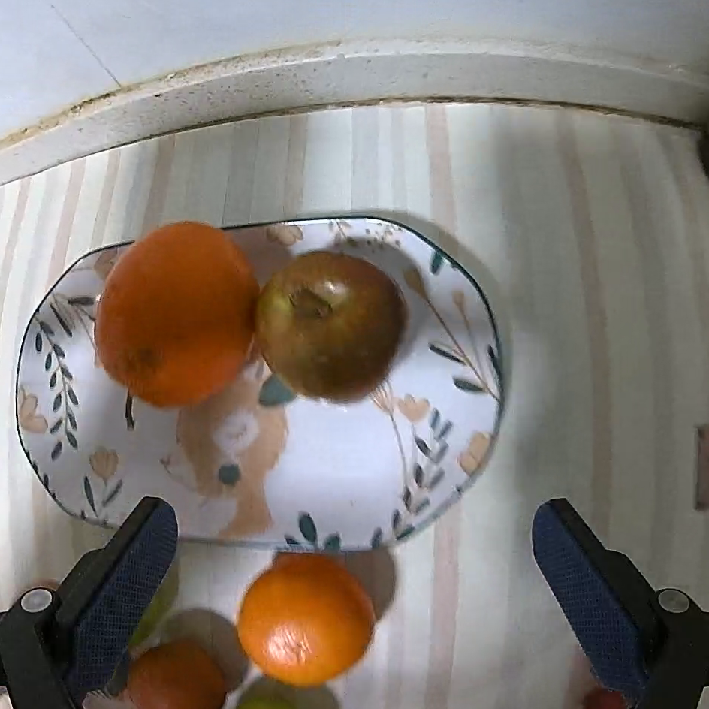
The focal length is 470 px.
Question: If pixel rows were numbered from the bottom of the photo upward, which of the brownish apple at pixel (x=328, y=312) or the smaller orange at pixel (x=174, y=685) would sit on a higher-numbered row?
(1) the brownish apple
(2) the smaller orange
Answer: (1) the brownish apple

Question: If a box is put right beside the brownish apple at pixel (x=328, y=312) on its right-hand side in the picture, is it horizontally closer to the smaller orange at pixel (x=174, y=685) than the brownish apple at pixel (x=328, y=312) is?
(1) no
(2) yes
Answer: (1) no

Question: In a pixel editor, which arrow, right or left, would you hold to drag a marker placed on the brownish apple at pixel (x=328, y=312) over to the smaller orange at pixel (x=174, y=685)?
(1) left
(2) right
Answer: (1) left

